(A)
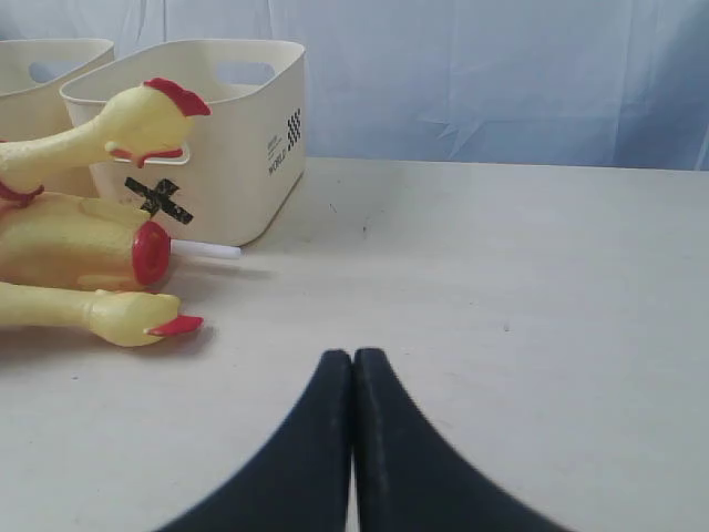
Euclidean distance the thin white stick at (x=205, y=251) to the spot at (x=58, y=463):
9 inches
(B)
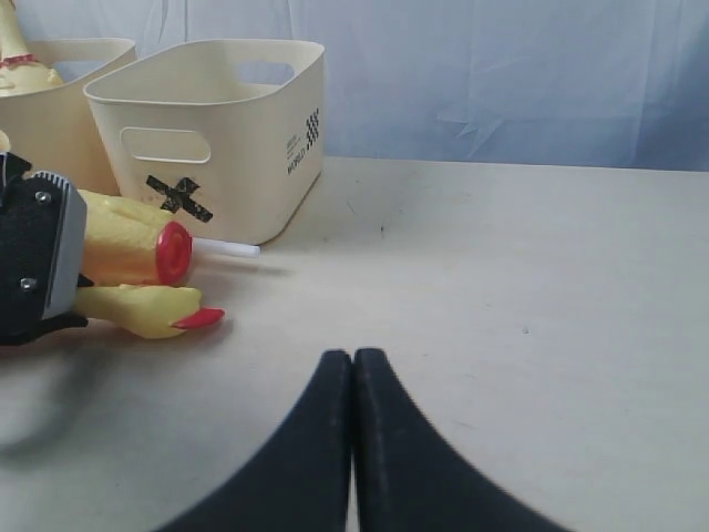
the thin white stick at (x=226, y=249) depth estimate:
20 inches
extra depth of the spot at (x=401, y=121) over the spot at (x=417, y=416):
28 inches
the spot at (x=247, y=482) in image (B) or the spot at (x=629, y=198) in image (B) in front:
the spot at (x=247, y=482) in image (B)
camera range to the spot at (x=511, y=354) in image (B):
15 inches
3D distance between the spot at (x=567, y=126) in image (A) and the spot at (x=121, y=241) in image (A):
24 inches
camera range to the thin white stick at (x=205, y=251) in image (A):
20 inches
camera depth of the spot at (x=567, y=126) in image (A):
30 inches
